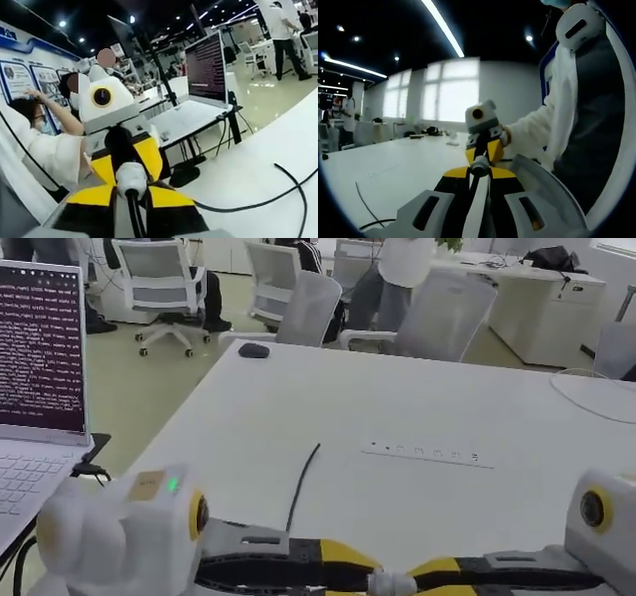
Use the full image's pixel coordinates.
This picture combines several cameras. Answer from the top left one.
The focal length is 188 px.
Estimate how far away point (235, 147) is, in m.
0.567
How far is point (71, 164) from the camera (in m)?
0.312
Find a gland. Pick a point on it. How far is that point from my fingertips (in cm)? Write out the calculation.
Where the fingertips would meet: at (139, 190), depth ~ 12.5 cm
Gland: at (132, 177), depth ~ 11.6 cm
Forward = object depth - fingertip depth = 11.6 - 12.5 = -0.9 cm
Right of the fingertips ~ -0.5 cm
Down from the fingertips ~ -1.4 cm
Total distance = sqrt(forward**2 + right**2 + down**2) = sqrt((-0.9)**2 + (-0.5)**2 + (-1.4)**2) = 1.7 cm
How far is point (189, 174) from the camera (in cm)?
53.3
